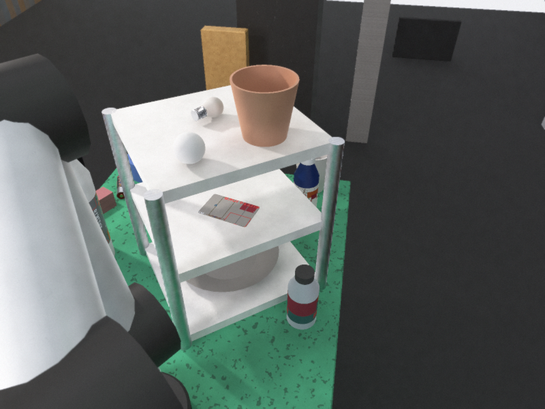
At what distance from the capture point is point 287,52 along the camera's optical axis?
2.029 m

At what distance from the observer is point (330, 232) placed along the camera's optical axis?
689 millimetres

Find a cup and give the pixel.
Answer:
(264,108)

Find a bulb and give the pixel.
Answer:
(208, 109)

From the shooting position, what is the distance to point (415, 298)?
1570 mm

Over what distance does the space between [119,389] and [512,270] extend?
177.6 cm

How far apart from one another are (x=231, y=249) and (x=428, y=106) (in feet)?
8.093

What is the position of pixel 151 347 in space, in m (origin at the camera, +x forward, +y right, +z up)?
(0.448, -0.125, -0.148)

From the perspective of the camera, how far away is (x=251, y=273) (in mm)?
774

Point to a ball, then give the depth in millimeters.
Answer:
(189, 148), 520 millimeters

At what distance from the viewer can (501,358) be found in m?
1.387

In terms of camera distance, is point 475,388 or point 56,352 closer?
point 56,352

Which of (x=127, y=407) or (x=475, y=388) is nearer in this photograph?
(x=127, y=407)

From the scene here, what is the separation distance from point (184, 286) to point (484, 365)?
108.8 centimetres

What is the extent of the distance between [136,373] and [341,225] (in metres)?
0.712

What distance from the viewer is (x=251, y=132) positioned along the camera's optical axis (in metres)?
0.567

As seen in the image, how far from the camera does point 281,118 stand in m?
0.553

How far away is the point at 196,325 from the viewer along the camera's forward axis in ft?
2.287

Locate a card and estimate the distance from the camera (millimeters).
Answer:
(229,210), 698 millimeters

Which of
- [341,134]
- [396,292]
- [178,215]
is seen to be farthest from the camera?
[341,134]

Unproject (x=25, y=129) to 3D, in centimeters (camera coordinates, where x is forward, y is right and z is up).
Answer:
(32.8, -18.7, 5.7)
